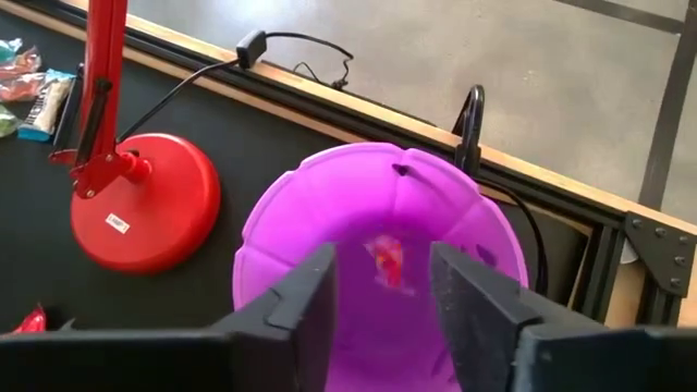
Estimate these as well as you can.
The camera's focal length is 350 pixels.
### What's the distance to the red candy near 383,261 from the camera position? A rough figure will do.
34 cm

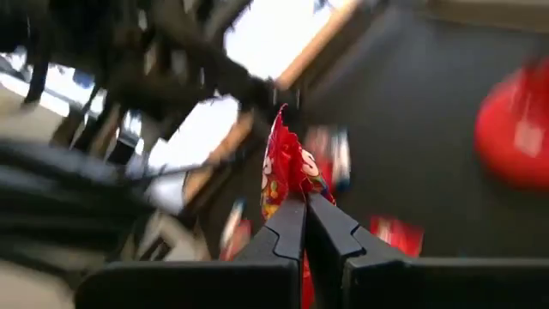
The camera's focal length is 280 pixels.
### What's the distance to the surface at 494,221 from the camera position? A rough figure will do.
33 cm

